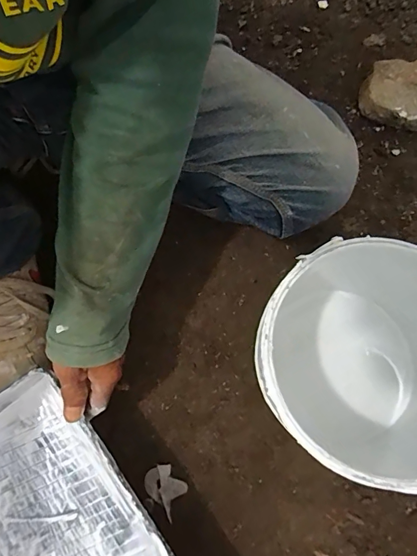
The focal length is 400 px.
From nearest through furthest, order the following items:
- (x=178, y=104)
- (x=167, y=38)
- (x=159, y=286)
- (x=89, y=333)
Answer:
(x=167, y=38), (x=178, y=104), (x=89, y=333), (x=159, y=286)

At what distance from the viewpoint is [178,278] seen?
52.7 cm

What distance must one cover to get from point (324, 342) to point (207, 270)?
170 millimetres

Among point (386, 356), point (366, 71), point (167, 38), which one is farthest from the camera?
point (366, 71)

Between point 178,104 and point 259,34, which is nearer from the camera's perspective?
point 178,104

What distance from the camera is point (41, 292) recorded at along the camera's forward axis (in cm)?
47.9

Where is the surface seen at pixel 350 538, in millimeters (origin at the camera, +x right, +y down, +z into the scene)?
(149, 271, 444)

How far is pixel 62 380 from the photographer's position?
0.368 m

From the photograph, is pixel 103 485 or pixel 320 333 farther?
pixel 320 333

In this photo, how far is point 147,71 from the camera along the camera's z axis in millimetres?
275

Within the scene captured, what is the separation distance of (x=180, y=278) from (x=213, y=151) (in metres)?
0.186

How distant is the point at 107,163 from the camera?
1.015ft

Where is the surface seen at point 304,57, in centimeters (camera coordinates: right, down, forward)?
(15.7, -36.0, 61.7)

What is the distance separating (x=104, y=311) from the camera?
362 millimetres

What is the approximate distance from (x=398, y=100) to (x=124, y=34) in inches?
16.46

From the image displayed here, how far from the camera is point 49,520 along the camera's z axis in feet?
1.331

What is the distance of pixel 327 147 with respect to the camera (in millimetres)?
408

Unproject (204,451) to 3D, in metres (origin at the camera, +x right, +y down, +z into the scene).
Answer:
(-0.005, 0.196, 0.475)

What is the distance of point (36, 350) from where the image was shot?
46.7cm

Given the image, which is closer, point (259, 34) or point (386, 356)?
point (386, 356)

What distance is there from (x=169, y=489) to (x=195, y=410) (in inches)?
3.35

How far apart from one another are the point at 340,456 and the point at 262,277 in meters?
0.220

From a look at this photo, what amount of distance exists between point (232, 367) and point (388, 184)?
0.326 metres
